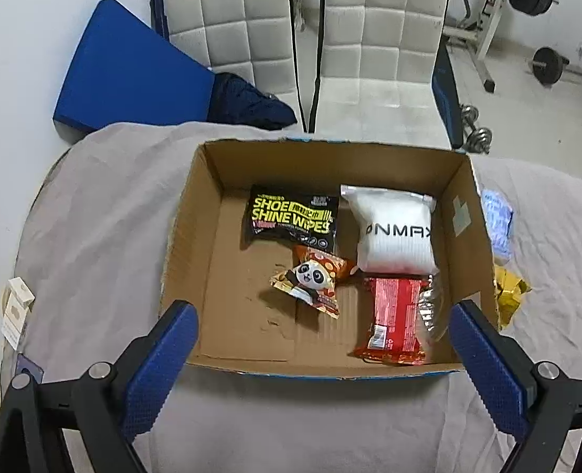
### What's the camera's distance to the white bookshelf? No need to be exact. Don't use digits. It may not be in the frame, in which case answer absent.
absent

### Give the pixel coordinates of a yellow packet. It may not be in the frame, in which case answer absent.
(510, 292)

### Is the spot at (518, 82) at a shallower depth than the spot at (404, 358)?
No.

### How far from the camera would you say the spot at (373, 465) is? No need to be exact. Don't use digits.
Thirty centimetres.

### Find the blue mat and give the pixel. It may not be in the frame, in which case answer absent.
(120, 74)

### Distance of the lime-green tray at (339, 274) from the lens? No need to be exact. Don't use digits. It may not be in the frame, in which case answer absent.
absent

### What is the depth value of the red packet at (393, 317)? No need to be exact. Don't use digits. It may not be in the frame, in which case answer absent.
Thirty-five centimetres.

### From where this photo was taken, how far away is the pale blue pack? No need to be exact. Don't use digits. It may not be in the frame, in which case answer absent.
Thirty-eight centimetres.

